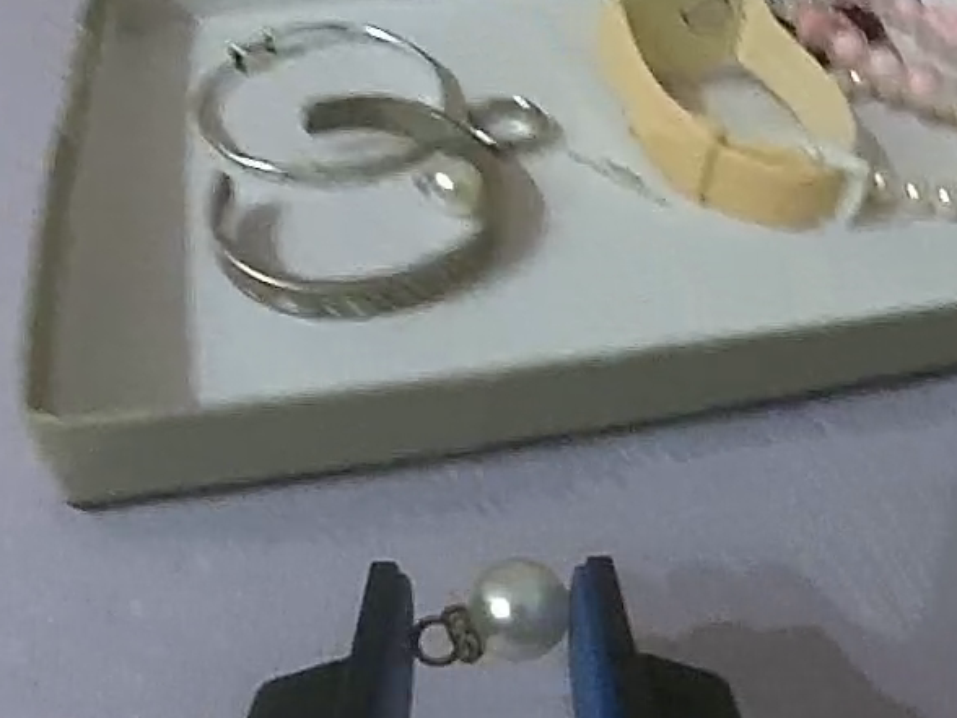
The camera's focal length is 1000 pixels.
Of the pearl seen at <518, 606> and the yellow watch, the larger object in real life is the yellow watch.
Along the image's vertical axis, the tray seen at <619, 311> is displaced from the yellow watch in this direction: down.
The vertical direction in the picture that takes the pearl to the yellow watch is up.
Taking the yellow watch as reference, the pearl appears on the left side in the photo.
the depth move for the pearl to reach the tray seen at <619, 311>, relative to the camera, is farther
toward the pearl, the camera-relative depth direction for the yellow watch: closer
